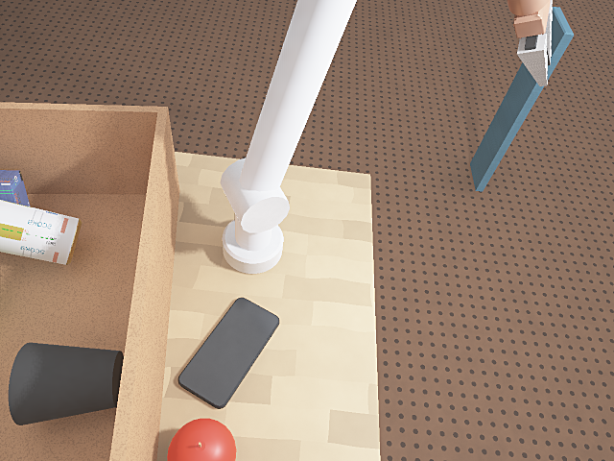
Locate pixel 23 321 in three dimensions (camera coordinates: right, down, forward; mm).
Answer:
(-369, 118, 638)

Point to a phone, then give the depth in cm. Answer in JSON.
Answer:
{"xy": [228, 352], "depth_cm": 63.7}

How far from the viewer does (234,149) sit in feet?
6.69

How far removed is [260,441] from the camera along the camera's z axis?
0.58 m

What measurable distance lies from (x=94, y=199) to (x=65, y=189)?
1.75 inches

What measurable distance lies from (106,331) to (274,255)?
0.24 metres

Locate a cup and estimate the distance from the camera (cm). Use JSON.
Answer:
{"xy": [62, 381], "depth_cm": 52.1}

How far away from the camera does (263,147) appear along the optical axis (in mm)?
566

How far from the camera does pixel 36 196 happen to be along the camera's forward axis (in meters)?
0.76

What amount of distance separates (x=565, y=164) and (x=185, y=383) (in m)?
2.13

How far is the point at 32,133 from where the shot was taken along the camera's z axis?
2.199 ft

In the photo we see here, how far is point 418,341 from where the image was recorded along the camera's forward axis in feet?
5.24

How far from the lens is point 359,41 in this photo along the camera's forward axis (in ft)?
8.65

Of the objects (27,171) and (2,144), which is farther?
(27,171)

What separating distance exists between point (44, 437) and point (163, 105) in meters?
1.81

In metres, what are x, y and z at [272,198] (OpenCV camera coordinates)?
(-0.042, -0.040, 0.609)

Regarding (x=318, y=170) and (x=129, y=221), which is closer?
(x=129, y=221)

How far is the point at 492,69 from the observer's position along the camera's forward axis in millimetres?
2612

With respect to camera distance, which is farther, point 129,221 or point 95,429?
point 129,221
